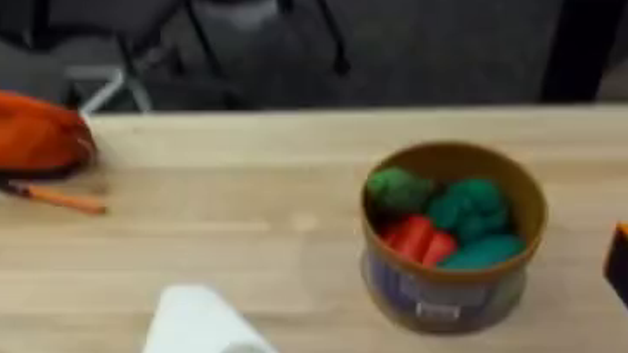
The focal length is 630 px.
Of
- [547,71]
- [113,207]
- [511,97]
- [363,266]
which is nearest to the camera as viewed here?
[363,266]

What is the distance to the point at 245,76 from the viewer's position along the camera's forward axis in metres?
2.001

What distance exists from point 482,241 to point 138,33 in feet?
3.720

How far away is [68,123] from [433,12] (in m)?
1.825

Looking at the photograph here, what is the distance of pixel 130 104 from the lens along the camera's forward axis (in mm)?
1766

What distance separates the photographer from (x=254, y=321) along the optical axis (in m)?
0.507

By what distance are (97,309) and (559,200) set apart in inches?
16.46

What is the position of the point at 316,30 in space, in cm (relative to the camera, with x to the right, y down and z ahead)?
(1.0, -50.1, 216.1)

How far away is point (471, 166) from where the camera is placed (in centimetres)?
49.5

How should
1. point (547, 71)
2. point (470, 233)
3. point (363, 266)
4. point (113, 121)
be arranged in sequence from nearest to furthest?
point (470, 233) < point (363, 266) < point (113, 121) < point (547, 71)

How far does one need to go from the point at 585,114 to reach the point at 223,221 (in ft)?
1.287

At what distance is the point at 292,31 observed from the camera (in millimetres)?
2166

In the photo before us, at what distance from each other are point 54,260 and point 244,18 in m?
1.801

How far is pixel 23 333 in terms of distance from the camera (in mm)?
500

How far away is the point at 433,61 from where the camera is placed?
201.3 cm

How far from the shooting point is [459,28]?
6.982 ft

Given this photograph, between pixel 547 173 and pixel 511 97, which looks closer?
pixel 547 173

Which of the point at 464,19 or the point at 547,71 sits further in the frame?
the point at 464,19

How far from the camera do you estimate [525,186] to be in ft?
1.556

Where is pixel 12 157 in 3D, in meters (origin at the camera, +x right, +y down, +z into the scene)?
(-0.275, -0.017, 0.578)

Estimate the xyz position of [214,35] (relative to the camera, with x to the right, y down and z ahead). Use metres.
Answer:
(-0.339, -0.484, 2.170)

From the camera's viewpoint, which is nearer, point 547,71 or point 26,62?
point 547,71

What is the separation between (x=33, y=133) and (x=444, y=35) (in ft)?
5.718
